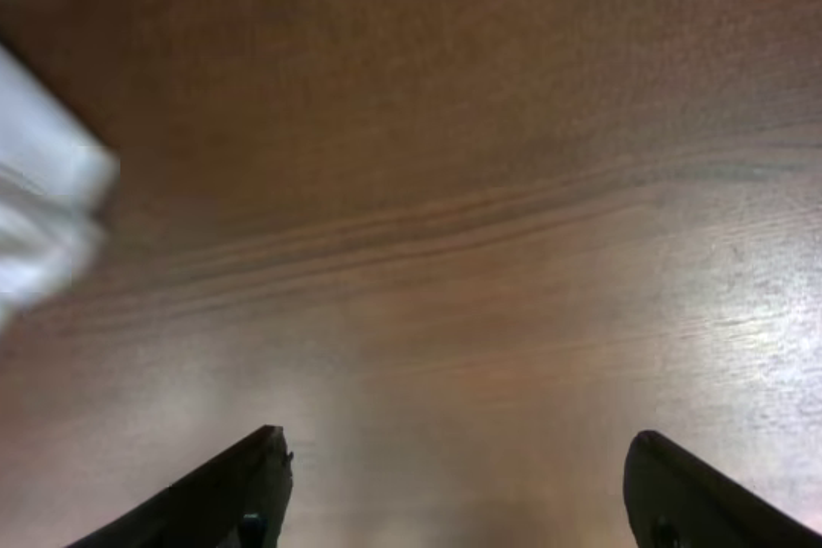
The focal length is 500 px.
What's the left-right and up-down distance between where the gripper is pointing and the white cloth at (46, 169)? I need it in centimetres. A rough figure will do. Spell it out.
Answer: Twenty-three centimetres left and one centimetre up
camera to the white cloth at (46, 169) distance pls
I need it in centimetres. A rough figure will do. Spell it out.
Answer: Twenty-seven centimetres
